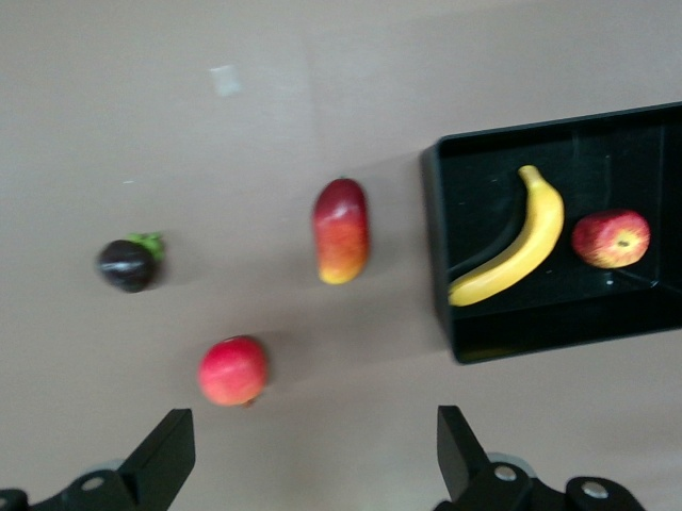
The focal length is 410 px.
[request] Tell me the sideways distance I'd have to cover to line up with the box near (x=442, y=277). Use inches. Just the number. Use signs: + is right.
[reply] +4
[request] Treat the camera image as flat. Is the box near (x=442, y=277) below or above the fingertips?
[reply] above
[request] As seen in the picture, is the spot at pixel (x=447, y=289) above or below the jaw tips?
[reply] above
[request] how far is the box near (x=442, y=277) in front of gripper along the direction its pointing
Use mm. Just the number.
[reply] 273
